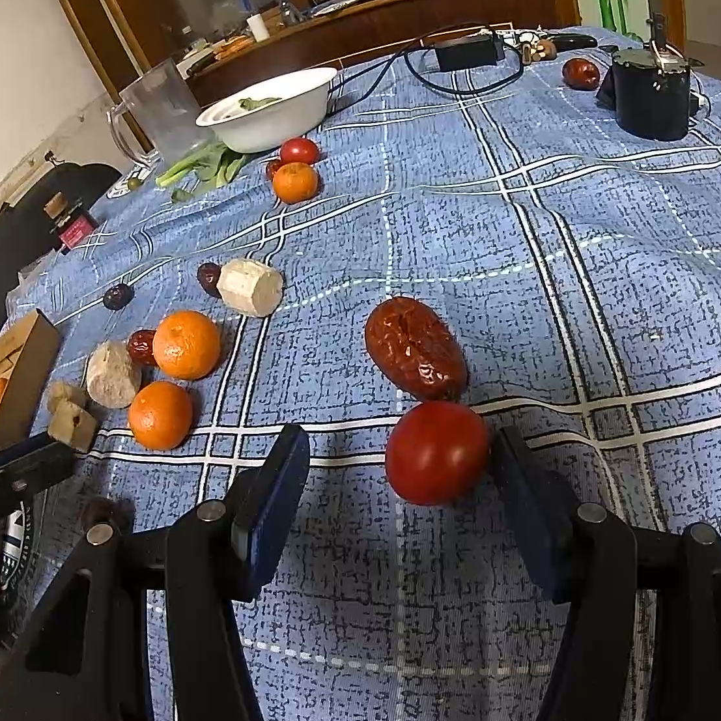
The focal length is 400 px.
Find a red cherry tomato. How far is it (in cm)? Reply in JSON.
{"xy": [438, 453], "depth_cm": 10.4}
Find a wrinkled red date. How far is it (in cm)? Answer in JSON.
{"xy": [415, 349], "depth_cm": 13.4}
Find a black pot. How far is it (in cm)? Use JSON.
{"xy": [652, 92], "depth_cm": 18.3}
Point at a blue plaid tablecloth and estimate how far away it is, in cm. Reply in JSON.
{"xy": [665, 271], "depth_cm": 13.3}
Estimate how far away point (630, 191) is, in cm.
17.9
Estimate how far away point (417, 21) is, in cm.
67.1
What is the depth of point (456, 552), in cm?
10.6
